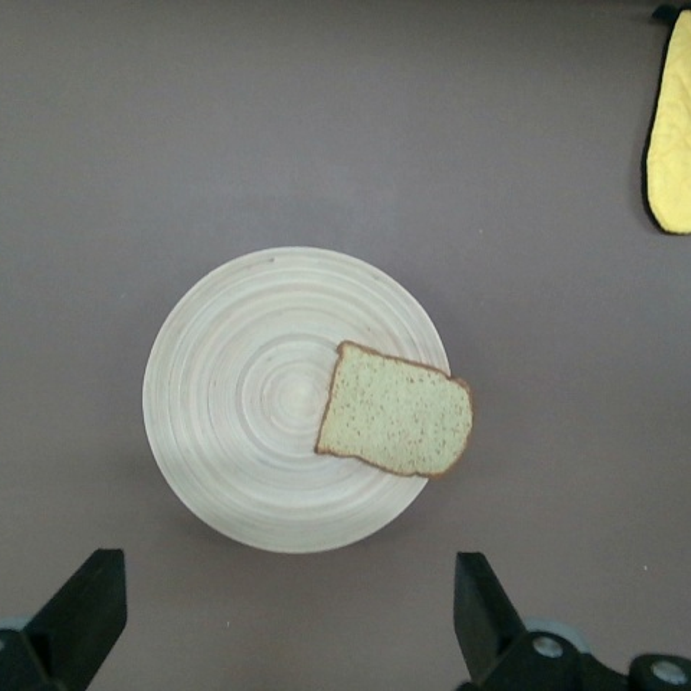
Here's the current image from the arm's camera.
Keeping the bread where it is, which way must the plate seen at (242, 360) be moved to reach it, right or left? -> right
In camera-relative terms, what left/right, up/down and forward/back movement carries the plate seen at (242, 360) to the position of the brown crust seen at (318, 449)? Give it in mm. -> 77 mm to the right, 89 mm down and 5 mm back
